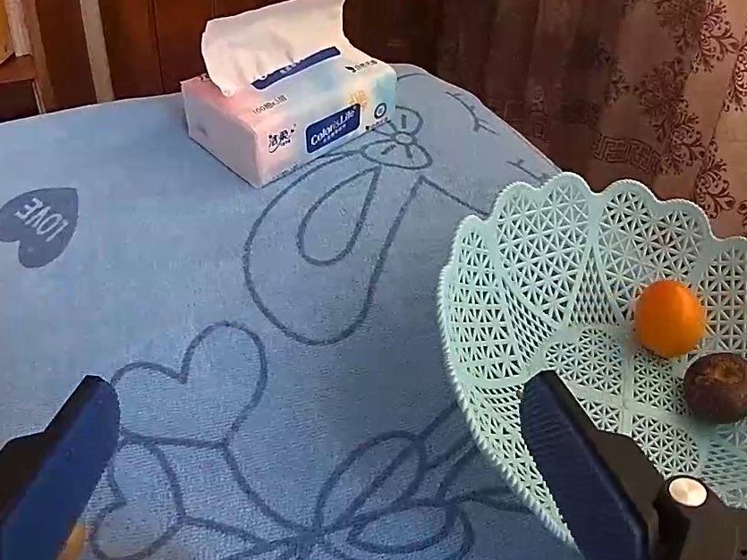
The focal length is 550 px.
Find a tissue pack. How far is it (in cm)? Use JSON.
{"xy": [297, 111], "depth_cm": 33.6}
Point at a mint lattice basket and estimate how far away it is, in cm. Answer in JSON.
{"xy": [540, 280], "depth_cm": 26.1}
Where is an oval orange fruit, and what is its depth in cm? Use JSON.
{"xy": [670, 321], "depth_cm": 21.9}
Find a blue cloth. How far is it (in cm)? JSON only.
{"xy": [297, 462], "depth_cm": 20.7}
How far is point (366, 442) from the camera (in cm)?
21.5
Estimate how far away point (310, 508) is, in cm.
19.2
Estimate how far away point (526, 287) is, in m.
0.257
